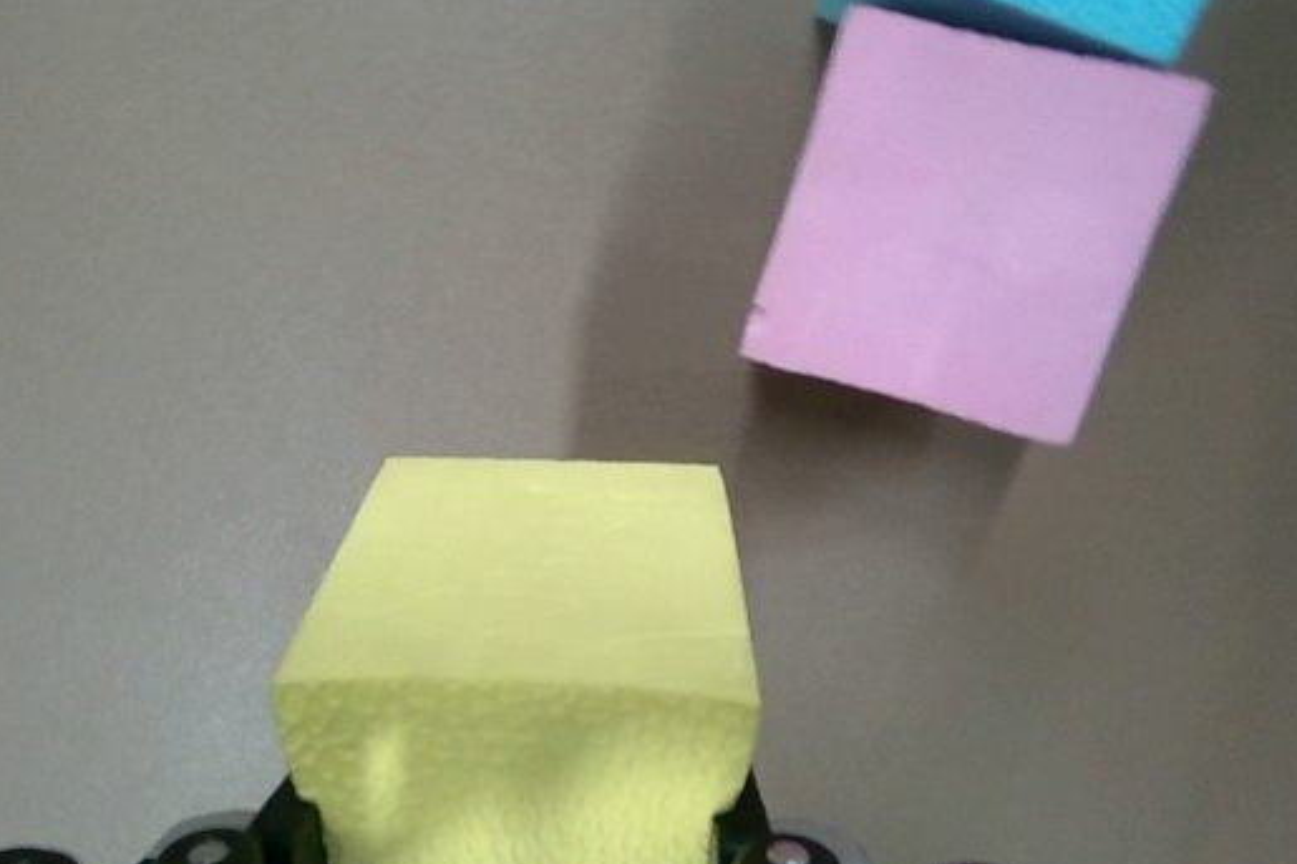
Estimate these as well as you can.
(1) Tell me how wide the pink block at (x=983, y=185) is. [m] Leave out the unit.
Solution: 0.059
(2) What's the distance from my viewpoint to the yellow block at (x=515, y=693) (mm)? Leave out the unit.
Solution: 116
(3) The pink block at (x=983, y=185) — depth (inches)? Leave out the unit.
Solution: 6.4
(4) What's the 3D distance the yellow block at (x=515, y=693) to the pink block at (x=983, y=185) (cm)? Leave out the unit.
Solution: 11.5
